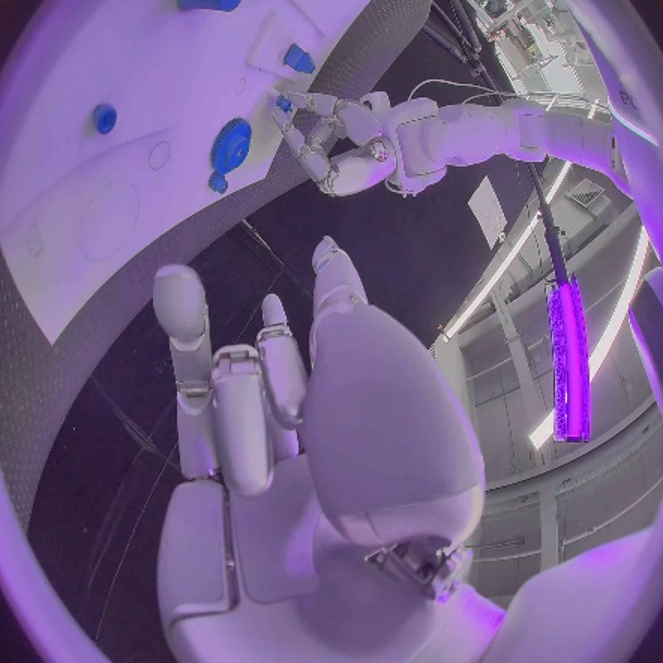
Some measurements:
Which is further into the scene, the point at (342, 237) or the point at (201, 129)?
point at (342, 237)

What distance separates the point at (467, 204) from the camera? Measure in mm. No need to be exact. Just the number.
889

Is the point at (402, 303) nearer to the point the photo was taken from than the point at (303, 128)?
no

What's the range from the camera to the point at (263, 249)? Measure in mm. No need to be exact. Just the number.
843

What is the direct line distance between the point at (342, 237) and the point at (303, 128)? Measure in mm. No need to be exact. Just the number.
578

Depth estimate for the point at (416, 303), please. Measure in mm. No need to be exact. Just the number.
1057

How far apart are the point at (402, 303) and the point at (263, 249) in real space, point to point? Measure in mm. No need to be exact. Just the number.
737

Work out how far the point at (467, 204) is from the point at (201, 129). Measure in mm. No need to be exact. Just the number.
1219

